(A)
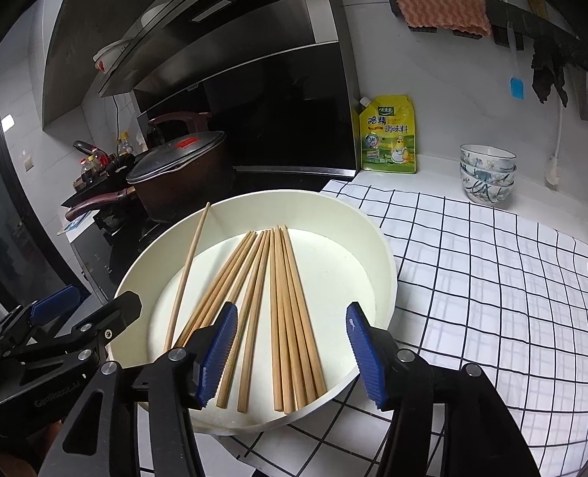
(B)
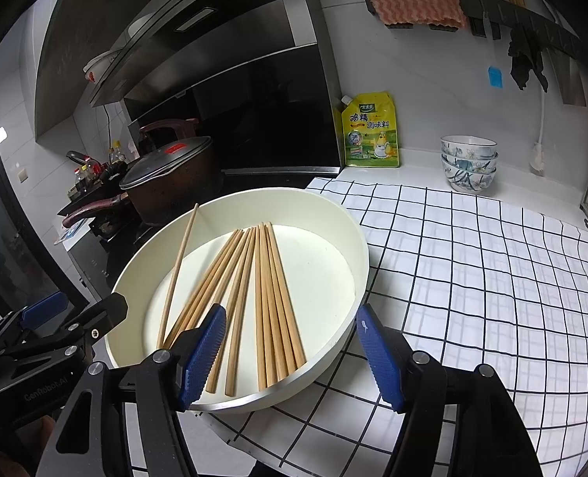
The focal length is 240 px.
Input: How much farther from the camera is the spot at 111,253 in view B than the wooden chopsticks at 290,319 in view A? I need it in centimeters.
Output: 27.0
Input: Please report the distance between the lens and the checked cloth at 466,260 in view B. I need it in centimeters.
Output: 25.1
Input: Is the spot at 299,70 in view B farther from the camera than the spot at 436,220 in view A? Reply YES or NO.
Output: YES
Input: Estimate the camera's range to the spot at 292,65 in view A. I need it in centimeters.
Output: 40.8
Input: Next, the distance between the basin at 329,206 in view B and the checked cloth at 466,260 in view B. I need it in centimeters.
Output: 19.4
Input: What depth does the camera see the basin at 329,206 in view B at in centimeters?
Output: 26.8
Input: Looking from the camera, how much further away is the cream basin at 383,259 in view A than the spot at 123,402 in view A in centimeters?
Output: 15.0
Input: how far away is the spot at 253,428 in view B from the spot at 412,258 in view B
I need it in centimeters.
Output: 26.2
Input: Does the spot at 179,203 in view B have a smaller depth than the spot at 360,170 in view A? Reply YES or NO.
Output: YES
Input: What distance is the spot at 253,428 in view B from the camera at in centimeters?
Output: 15.4
